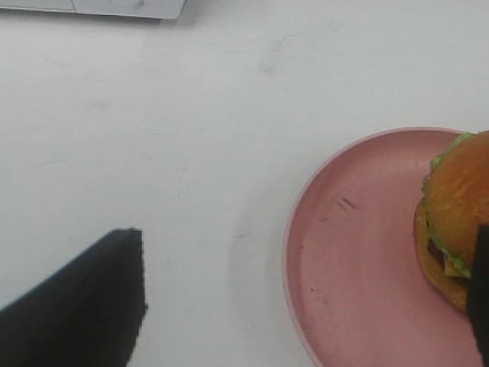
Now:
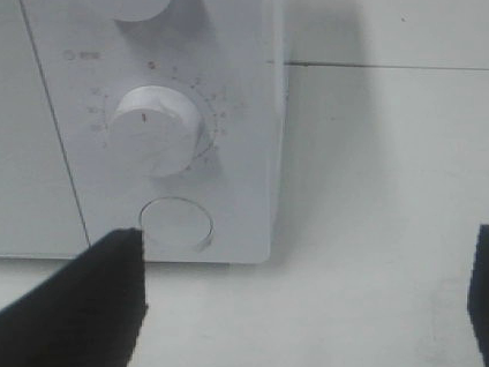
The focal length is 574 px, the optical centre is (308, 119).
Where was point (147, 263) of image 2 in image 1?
[108, 17]
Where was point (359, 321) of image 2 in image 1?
[231, 52]
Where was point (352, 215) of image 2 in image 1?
out of view
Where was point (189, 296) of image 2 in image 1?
[134, 36]
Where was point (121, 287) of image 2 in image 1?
on the gripper
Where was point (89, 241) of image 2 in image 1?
[72, 1]
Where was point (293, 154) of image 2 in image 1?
out of view
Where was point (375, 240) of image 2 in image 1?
[253, 13]
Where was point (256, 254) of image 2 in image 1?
[171, 12]
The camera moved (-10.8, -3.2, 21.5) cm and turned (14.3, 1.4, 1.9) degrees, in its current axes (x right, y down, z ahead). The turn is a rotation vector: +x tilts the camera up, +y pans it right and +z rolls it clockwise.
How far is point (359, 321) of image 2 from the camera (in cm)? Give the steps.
In image 1: (231, 52)
Lens distortion: small
Without the rotation = (231, 52) rotated by (-14.3, -1.4, -1.9) degrees = (217, 199)
Disparity in x = 217 - 359 = -142 px
Pixels from centre = 217 - 308 = -91 px
Depth = (focal length × move right - pixels from centre × move ahead) / disparity = (574 × (-10.8) - (-91) × 21.5) / (-142) = (-6199.2 - (-1956.5)) / (-142) = -4242.7 / (-142) = 29.9 cm
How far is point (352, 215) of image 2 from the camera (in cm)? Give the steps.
In image 1: out of view, so can't triangulate
Depth ≈ 36.1 cm
